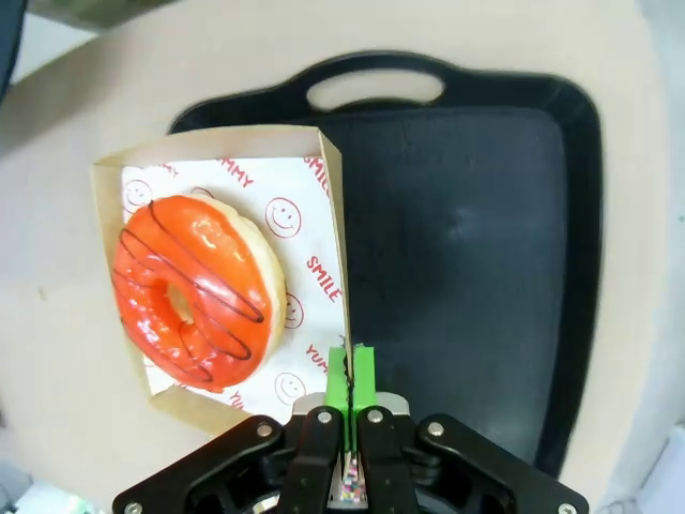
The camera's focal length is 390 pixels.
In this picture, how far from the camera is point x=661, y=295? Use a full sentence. From where the picture was taken, point x=661, y=295 is about 23 centimeters away.
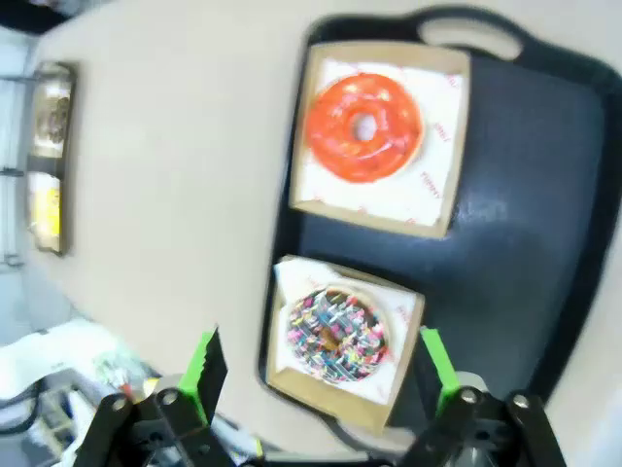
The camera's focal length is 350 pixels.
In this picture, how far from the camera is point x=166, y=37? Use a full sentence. From where the picture was taken, point x=166, y=37 is about 38 centimeters away.
